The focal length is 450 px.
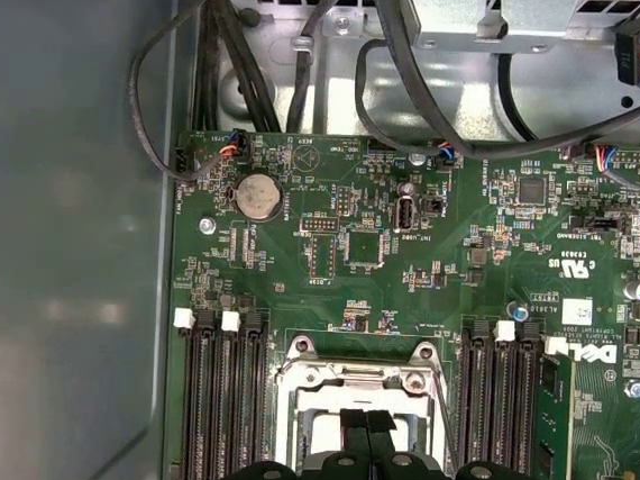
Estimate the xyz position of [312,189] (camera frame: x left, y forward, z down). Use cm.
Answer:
(0.3, 20.3, -2.3)

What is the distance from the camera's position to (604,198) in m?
0.194

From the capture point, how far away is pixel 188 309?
189mm

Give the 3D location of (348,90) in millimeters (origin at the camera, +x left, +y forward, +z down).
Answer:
(-14, 217, -73)

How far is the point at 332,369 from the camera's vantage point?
0.196 metres

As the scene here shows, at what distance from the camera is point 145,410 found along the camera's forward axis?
0.193 metres

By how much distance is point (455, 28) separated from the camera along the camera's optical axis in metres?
0.119

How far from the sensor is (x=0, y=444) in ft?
0.371

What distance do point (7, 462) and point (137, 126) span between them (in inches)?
4.46

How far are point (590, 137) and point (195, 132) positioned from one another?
0.572 feet

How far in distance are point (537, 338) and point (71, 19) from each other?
0.198 metres

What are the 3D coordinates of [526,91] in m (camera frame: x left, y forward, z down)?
(-0.099, 0.210, -0.071)

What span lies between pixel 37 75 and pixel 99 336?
86mm

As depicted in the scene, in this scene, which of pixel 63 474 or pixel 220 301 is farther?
pixel 220 301

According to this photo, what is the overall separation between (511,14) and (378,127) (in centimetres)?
9.9

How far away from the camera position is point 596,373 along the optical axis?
0.194 meters

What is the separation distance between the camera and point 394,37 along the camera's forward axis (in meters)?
0.130

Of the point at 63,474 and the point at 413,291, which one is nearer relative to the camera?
the point at 63,474

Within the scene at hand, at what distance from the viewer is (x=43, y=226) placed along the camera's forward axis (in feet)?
0.412

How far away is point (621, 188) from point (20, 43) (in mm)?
227
